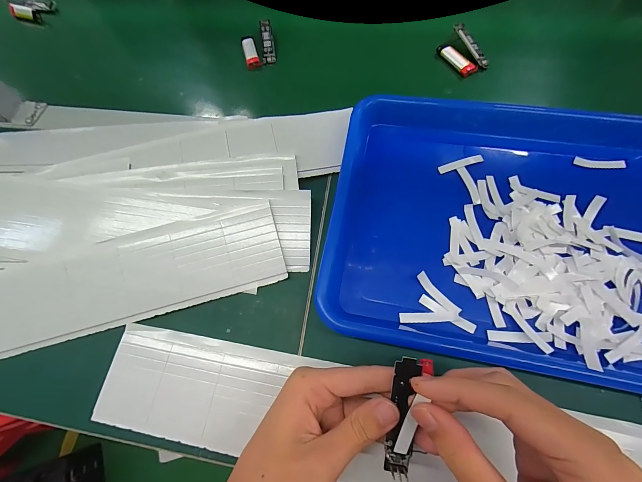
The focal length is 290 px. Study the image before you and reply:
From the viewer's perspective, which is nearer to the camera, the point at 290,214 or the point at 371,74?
the point at 290,214

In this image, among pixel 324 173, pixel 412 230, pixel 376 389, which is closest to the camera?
pixel 376 389

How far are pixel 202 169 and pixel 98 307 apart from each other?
164mm

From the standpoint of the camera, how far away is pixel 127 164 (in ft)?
1.001

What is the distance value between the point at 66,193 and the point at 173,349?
19.6 cm

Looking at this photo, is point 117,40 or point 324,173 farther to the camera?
point 117,40

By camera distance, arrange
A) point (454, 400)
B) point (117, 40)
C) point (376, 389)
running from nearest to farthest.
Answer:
point (454, 400) < point (376, 389) < point (117, 40)

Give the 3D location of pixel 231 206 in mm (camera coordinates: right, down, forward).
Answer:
(-87, -33, 282)

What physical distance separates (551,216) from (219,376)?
0.325 metres

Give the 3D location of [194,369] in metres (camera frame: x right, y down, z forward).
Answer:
(-0.109, 0.111, 0.251)

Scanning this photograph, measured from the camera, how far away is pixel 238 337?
0.261m

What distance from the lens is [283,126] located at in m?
0.316

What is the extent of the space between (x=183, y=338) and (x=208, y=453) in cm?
9.3

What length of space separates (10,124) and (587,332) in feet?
2.216

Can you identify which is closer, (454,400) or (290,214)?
(454,400)

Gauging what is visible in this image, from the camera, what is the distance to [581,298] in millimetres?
235

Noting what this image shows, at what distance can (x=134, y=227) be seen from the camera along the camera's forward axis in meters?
0.277

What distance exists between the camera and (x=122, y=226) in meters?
0.281

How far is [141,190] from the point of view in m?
0.288

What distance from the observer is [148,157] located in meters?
0.308

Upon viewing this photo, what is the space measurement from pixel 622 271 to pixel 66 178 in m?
0.536

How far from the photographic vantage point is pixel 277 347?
0.253m

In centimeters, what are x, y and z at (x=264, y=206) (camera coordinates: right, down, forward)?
(-5.5, -3.4, 28.2)
